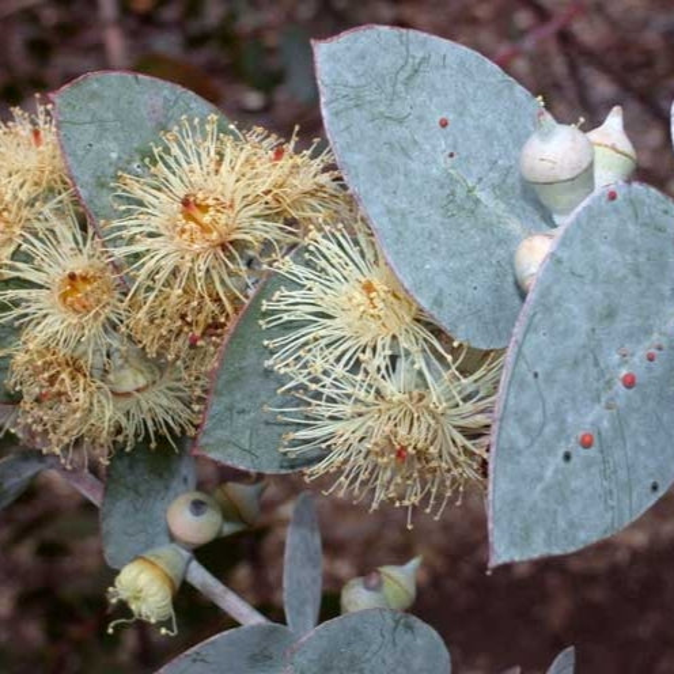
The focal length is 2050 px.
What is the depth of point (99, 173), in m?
0.299
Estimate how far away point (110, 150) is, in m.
0.300
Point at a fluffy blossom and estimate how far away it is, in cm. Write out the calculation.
Position in the image: (397, 428)
Edges: (286, 436), (489, 426)
Apparent size = sqrt((489 - 286)^2 + (436 - 426)^2) = 203 px
Actual size: about 2.9 cm
Distance from the camera = focal length * actual size / apparent size = 2050 * 2.9 / 203 = 29.3 cm
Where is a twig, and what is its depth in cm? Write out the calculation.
Position in the image: (193, 567)
Edges: (49, 461), (267, 621)
Apparent size = sqrt((267 - 49)^2 + (621 - 461)^2) = 270 px
Actual size: about 4.2 cm
Distance from the camera = focal length * actual size / apparent size = 2050 * 4.2 / 270 = 31.9 cm
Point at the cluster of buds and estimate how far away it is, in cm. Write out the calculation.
Position in the image: (568, 175)
Edges: (515, 276), (616, 106)
Apparent size = sqrt((616 - 515)^2 + (276 - 106)^2) = 198 px
Actual size: about 2.5 cm
Distance from the camera = focal length * actual size / apparent size = 2050 * 2.5 / 198 = 25.9 cm
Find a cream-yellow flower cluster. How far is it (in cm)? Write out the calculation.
Position in the image: (377, 377)
Edges: (303, 252), (447, 499)
Apparent size = sqrt((447 - 303)^2 + (499 - 252)^2) = 286 px
Actual size: about 4.1 cm
Distance from the camera = focal length * actual size / apparent size = 2050 * 4.1 / 286 = 29.4 cm
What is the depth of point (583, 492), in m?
0.243
